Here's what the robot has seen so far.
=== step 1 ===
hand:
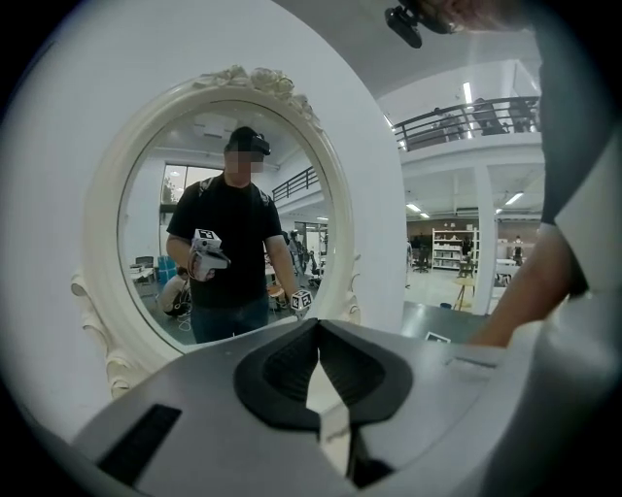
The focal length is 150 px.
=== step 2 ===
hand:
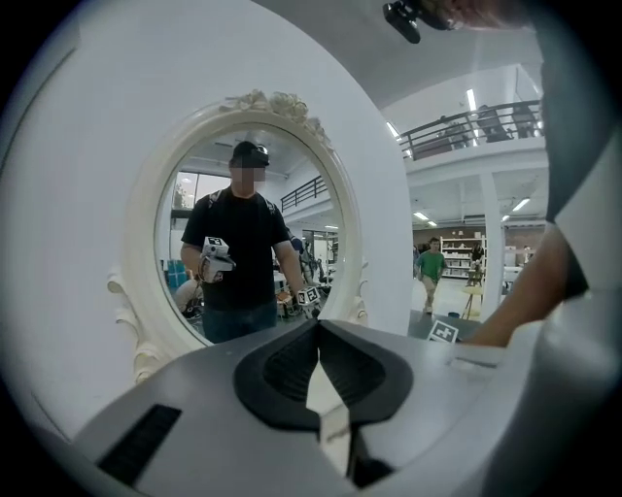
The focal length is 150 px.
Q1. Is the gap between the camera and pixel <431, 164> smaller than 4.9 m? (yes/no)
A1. Yes

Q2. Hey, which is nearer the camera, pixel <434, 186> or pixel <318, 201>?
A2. pixel <434, 186>

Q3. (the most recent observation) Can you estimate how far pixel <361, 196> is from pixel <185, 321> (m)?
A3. 0.58

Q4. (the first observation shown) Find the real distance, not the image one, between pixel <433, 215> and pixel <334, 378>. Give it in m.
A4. 6.75

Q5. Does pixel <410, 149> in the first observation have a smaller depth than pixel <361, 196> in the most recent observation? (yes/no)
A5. No

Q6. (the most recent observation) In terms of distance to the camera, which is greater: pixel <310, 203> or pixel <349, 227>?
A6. pixel <310, 203>

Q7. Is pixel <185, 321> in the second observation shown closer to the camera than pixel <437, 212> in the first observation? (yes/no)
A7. Yes

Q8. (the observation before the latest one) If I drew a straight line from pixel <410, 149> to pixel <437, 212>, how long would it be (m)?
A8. 3.80

